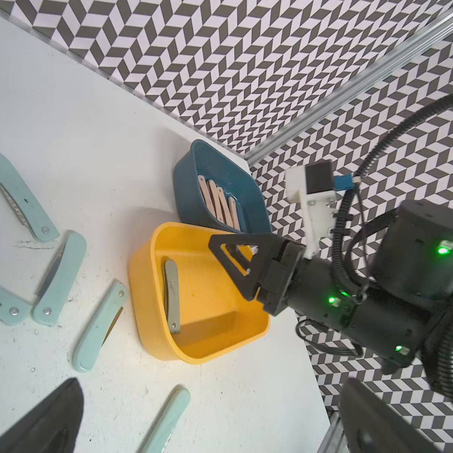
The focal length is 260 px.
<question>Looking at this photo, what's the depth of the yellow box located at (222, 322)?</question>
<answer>45.2 centimeters.</answer>
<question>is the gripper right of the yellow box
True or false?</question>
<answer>False.</answer>
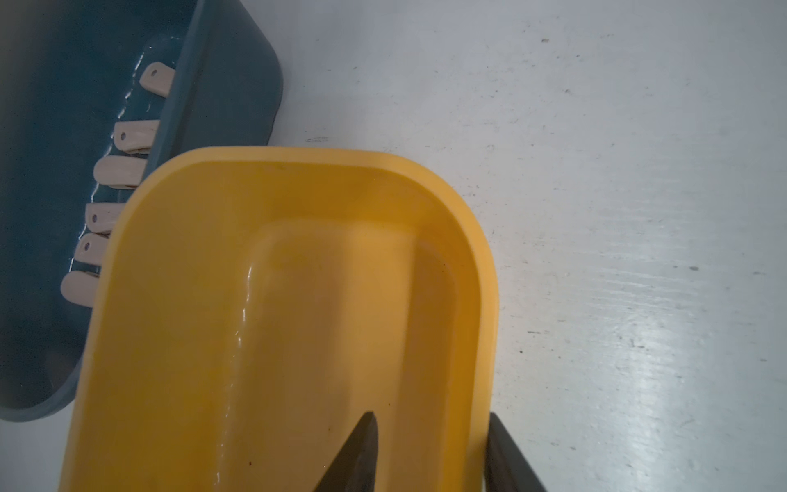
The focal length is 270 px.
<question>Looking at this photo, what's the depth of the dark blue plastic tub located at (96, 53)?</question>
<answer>19.9 centimeters.</answer>
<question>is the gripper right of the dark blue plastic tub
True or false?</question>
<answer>True.</answer>
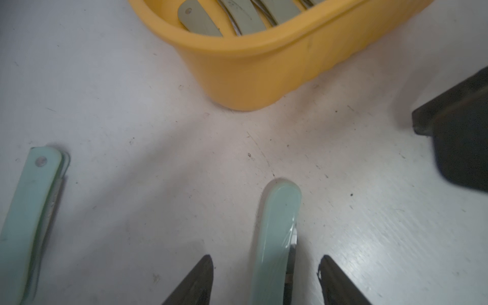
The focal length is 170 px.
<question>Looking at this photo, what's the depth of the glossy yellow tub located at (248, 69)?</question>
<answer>8.2 centimeters.</answer>
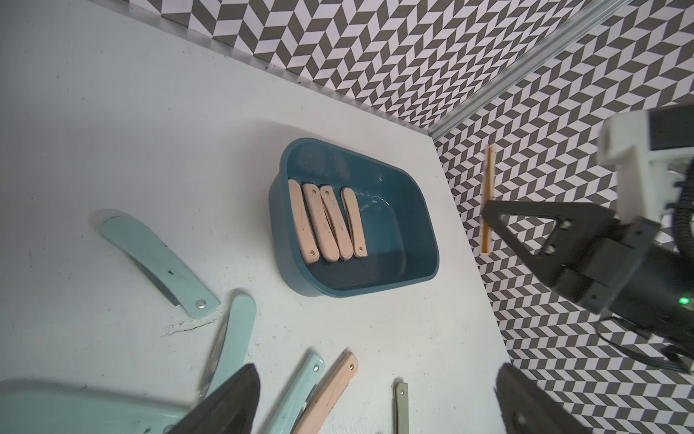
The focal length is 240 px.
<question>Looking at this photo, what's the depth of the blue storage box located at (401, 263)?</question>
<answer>42.3 centimeters.</answer>
